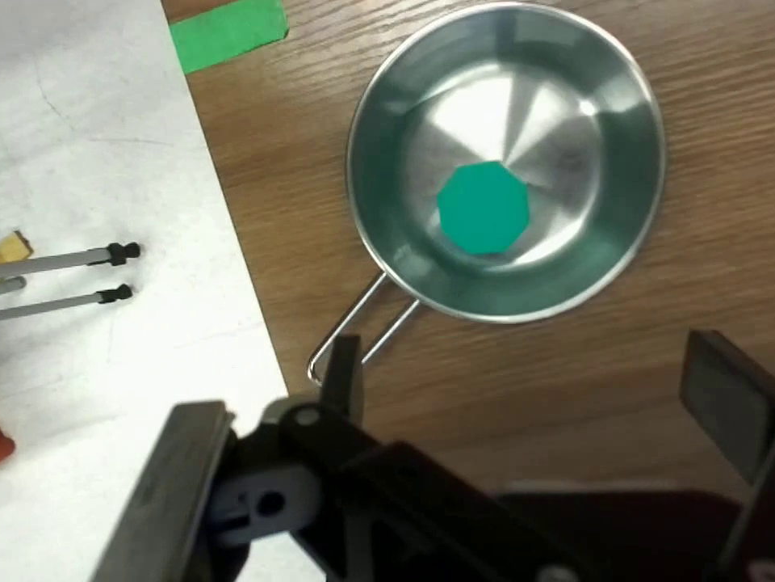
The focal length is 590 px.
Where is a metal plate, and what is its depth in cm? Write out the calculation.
Pixel: (500, 120)
Edge pixels: (349, 201), (661, 125)
Span in the image = √((661 - 349)² + (201 - 125)²) = 321 px
Physical span ≈ 14.1 cm
Distance from the camera = focal length · physical span / span in the image = 590 · 14.1 / 321 = 25.9 cm
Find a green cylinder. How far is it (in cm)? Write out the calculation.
Pixel: (484, 208)
Edge pixels: (481, 163), (486, 255)
Span in the image = √((486 - 481)² + (255 - 163)²) = 92 px
Physical span ≈ 4.5 cm
Distance from the camera = focal length · physical span / span in the image = 590 · 4.5 / 92 = 28.9 cm
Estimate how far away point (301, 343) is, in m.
0.327
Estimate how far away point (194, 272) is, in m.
1.109
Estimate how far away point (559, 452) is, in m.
0.316
